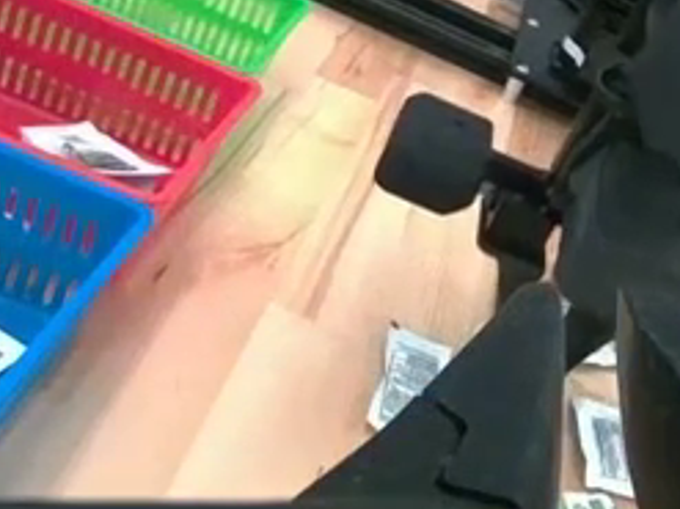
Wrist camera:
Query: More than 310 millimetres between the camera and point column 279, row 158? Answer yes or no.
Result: Yes.
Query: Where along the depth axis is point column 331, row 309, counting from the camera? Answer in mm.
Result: 402
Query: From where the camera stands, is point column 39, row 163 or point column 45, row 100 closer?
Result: point column 39, row 163
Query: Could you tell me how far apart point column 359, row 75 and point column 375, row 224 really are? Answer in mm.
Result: 159
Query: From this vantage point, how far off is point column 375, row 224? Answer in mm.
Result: 463
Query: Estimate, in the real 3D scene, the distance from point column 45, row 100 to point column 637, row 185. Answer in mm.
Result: 279
